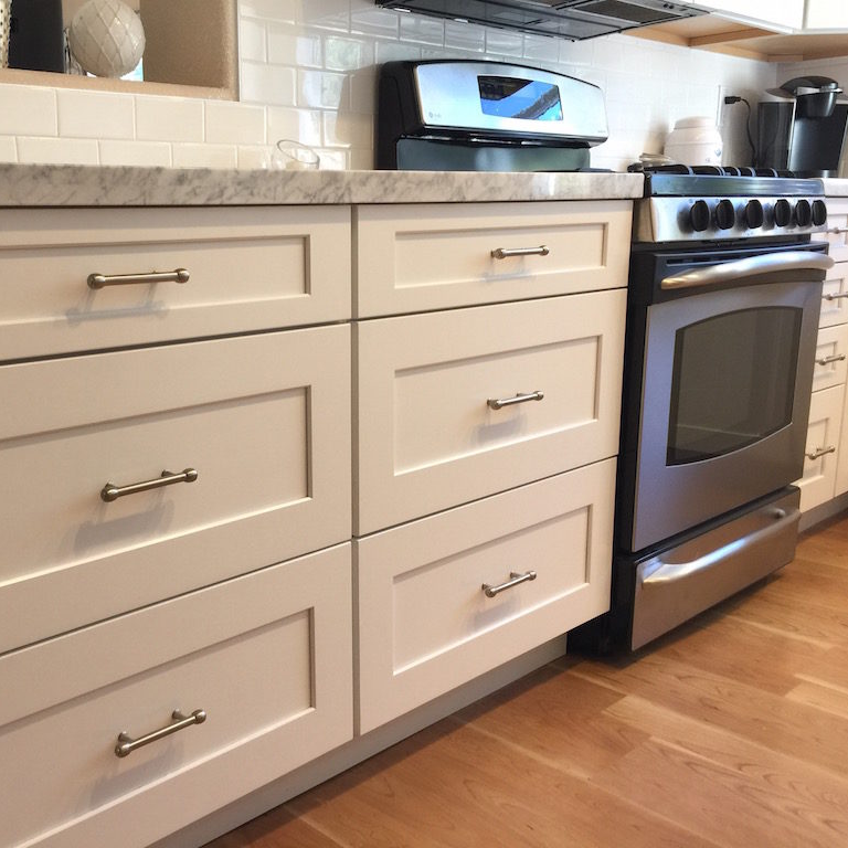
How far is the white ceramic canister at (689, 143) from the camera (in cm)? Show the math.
Edges: (664, 143), (723, 143)
True size: about 15.8 cm
Apparent size = 723 - 664 = 59 px
Focal length: about 980 px
Depth = focal length * true size / apparent size = 980 * 15.8 / 59 = 262.4 cm
